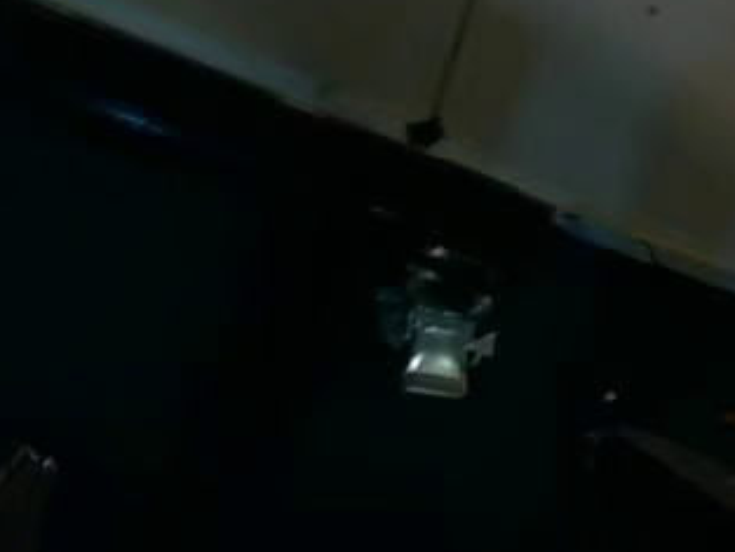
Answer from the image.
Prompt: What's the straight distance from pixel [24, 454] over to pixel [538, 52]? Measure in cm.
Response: About 66.4 centimeters

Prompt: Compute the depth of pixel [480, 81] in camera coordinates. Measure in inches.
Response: About 27.4 inches

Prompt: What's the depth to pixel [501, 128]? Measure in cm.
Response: About 69.7 centimeters

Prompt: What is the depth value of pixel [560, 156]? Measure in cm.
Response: About 71.4 centimeters

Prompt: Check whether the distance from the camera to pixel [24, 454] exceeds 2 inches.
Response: Yes

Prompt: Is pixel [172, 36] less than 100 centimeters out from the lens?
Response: Yes

